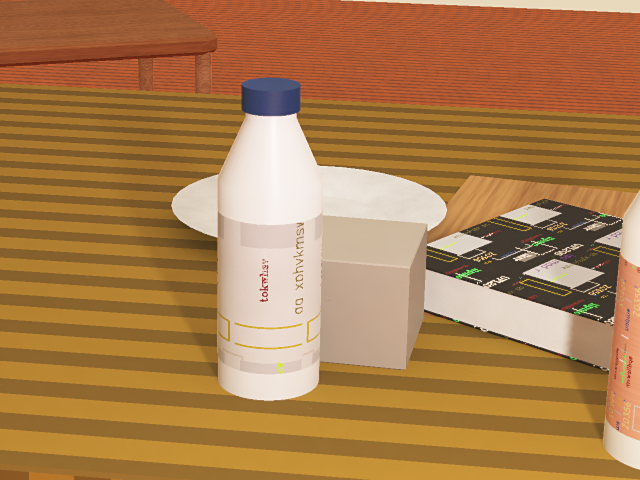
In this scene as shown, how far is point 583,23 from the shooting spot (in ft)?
16.651

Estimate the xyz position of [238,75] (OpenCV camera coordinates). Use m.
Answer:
(-0.231, -0.467, 4.229)

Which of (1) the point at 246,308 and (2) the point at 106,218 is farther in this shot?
(2) the point at 106,218

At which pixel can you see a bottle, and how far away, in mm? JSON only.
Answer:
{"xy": [269, 250], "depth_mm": 757}

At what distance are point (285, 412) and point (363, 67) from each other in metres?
3.639

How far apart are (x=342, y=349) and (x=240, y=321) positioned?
0.255ft

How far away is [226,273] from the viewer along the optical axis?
0.773m

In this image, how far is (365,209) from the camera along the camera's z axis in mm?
1078

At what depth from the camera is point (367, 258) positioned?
81.6 centimetres

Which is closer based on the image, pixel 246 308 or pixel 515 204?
pixel 246 308

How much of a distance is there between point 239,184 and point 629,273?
19.8 centimetres

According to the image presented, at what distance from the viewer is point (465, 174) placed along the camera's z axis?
1.187 m

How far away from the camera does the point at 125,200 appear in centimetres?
110.6

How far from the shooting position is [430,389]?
0.802 m

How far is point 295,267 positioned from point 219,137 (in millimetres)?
528

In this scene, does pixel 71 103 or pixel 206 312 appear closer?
pixel 206 312

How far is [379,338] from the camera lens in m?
0.821

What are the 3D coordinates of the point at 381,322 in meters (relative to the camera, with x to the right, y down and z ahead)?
(0.034, 0.045, 0.818)
